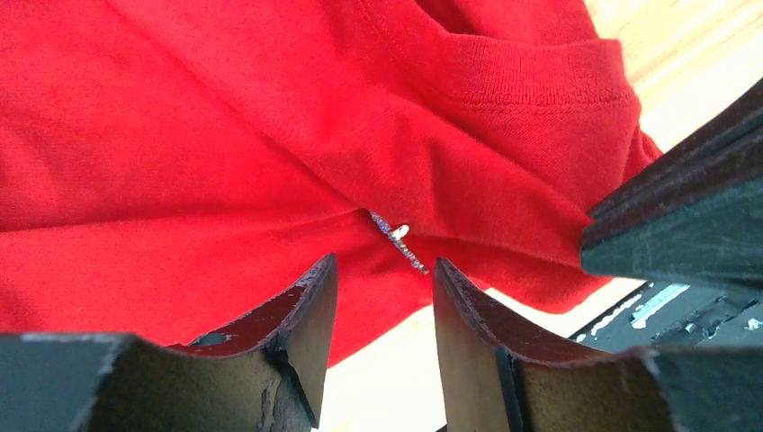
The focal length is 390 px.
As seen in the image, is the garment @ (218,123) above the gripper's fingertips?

yes

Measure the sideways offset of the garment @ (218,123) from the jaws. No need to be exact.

71 mm left

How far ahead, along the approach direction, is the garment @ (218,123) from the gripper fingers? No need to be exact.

53 mm

